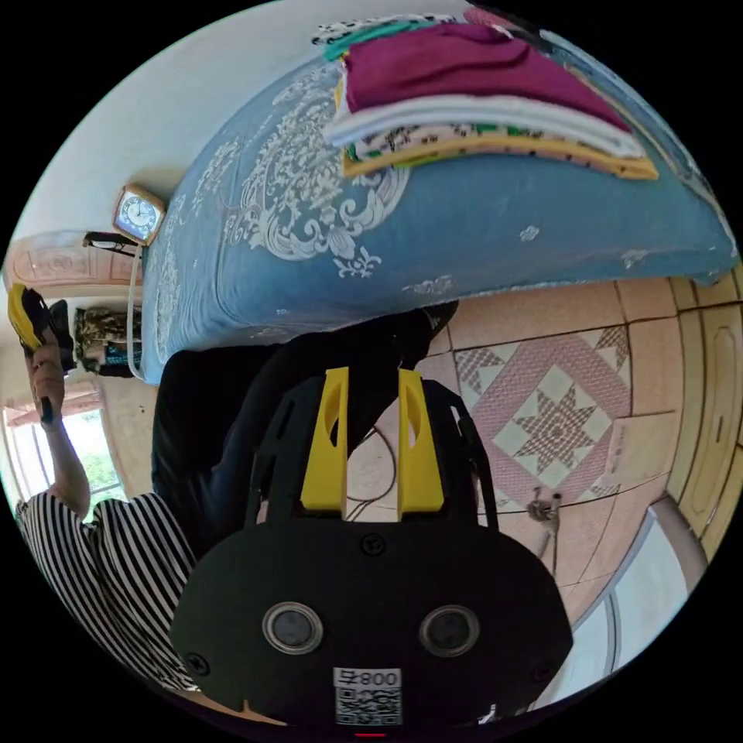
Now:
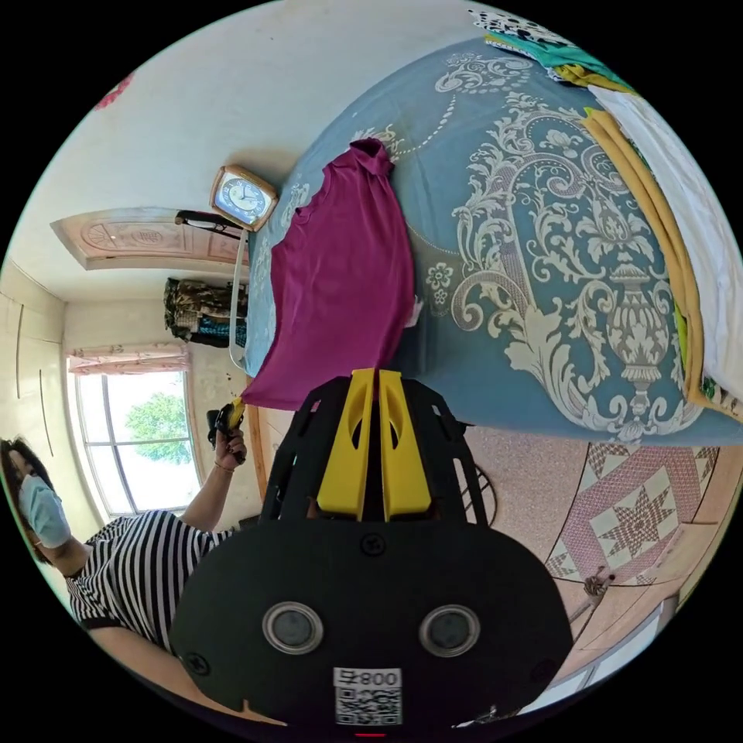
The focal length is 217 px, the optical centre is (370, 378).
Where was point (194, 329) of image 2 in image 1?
[102, 360]
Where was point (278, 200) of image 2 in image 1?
[165, 213]
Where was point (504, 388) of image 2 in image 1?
[251, 265]
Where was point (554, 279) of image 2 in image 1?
[276, 189]
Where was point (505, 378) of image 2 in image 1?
[250, 259]
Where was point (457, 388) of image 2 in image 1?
[233, 284]
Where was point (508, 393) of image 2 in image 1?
[253, 267]
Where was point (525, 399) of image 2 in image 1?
[261, 264]
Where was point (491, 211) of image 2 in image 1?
[259, 173]
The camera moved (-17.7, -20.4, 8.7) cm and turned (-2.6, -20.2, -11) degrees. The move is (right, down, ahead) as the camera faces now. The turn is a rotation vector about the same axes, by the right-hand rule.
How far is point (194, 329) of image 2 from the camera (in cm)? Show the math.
Match in image 1: (102, 360)
Lens distortion: too large to triangulate
Estimated depth ~ 197.8 cm
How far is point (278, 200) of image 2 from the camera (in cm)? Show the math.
Match in image 1: (165, 213)
Lens distortion: too large to triangulate
Estimated depth ~ 78.6 cm
